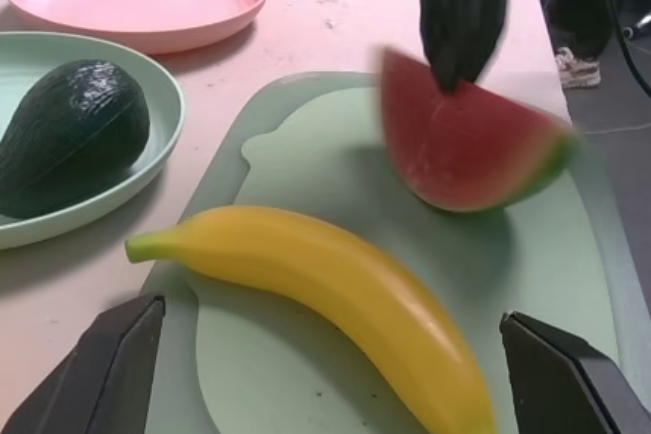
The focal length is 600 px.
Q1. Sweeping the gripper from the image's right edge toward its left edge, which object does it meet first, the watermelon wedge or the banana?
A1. The watermelon wedge

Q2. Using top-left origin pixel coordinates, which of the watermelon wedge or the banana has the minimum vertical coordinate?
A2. The watermelon wedge

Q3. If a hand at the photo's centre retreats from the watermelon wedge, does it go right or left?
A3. Left

